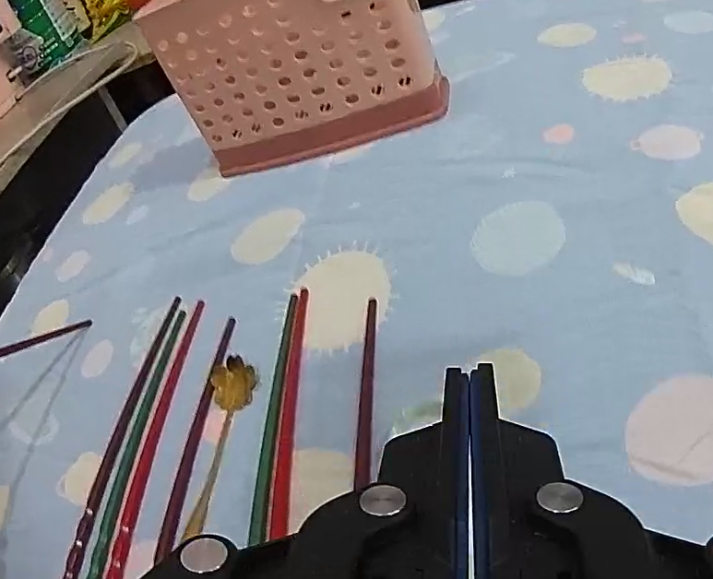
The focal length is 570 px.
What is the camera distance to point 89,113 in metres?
0.733

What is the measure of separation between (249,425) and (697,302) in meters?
0.211

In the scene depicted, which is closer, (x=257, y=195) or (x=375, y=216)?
(x=375, y=216)

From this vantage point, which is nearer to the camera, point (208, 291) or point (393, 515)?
point (393, 515)

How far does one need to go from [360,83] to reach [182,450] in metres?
0.251

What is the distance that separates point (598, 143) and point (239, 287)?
0.226 m

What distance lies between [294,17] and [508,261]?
8.03 inches

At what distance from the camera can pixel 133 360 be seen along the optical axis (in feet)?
1.105

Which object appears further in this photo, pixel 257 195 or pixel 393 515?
pixel 257 195

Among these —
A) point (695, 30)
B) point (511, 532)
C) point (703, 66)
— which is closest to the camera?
point (511, 532)

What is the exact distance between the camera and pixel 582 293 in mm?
237

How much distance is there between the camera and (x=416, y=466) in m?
0.092

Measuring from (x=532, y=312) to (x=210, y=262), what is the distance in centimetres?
21.5

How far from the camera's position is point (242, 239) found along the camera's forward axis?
0.369m

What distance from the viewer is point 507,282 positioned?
0.259 m

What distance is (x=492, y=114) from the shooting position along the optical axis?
13.96 inches

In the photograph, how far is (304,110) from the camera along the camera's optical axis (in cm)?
38.1

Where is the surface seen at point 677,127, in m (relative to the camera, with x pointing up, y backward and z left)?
(0.093, -0.281, -0.182)

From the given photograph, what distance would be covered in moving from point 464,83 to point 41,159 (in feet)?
1.978

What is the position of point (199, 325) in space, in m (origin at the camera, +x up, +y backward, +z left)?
(-0.022, -0.330, 0.093)

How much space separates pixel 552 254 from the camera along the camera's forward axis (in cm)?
25.9

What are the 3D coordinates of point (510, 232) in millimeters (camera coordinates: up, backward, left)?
(28, -279, -77)

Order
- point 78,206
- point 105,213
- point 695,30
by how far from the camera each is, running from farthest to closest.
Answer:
1. point 78,206
2. point 105,213
3. point 695,30
